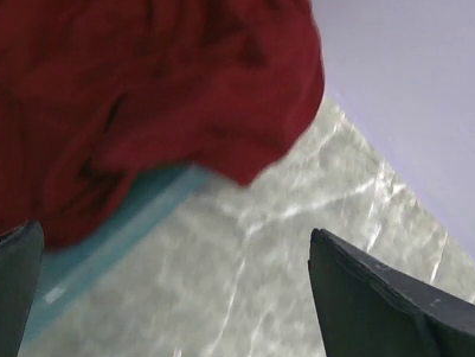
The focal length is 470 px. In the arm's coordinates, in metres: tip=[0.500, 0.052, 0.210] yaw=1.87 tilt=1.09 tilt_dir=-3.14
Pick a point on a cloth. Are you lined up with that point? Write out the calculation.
Cloth: pixel (71, 43)
Going straight down, the gripper lands at: (73, 238)
Error right in the image ≈ 0.000 m
Error up in the image ≈ 0.125 m
Image right, in the arm's axes = (cos(yaw), sin(yaw)) = (cos(1.87), sin(1.87)) = (-0.295, 0.956)
Image up, in the arm's axes = (-sin(yaw), cos(yaw)) = (-0.956, -0.295)
Move = error right × image right + error up × image up = 0.000 × (-0.295, 0.956) + 0.125 × (-0.956, -0.295) = (-0.119, -0.037) m
Target = tip + move = (0.500, 0.052) + (-0.119, -0.037) = (0.381, 0.015) m
Length of the move = √((-0.119)² + (-0.037)²) = 0.125 m
Lined up (within 0.02 m)? 0.125 ≥ 0.02, so no
